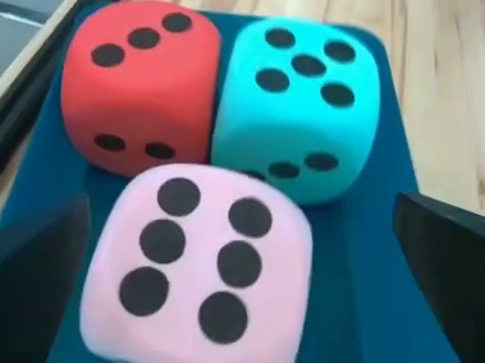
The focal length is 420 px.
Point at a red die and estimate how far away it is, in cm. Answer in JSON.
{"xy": [140, 69], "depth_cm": 20.4}
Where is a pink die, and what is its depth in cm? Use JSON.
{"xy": [197, 286], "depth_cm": 14.7}
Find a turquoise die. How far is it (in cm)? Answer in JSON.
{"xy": [300, 105], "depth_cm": 19.8}
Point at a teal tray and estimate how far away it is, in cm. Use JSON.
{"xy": [370, 325], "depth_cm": 21.5}
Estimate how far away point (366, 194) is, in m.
0.240
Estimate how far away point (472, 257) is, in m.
0.081
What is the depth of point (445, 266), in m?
0.088
